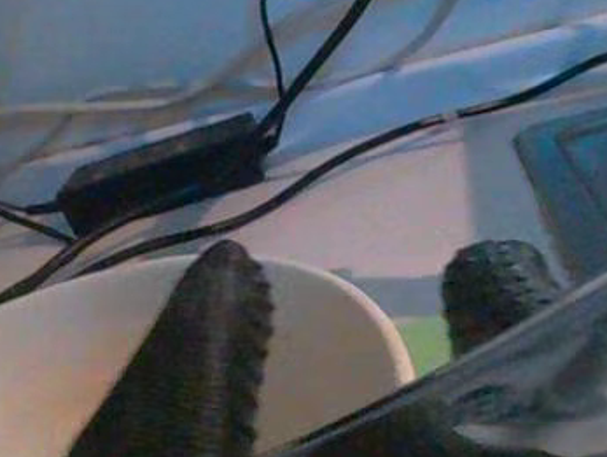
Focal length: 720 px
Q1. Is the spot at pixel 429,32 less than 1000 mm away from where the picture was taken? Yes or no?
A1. Yes.

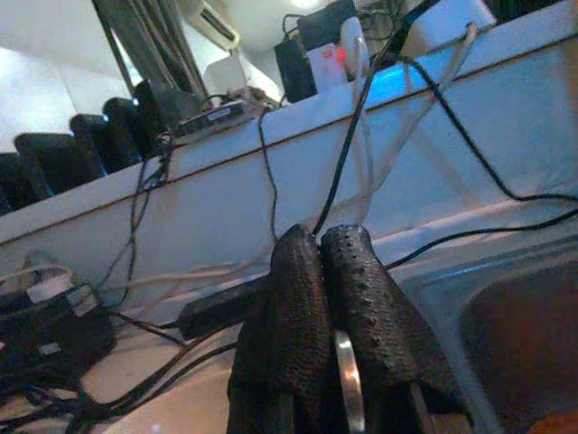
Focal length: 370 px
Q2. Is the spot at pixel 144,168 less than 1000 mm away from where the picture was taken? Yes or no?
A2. Yes.

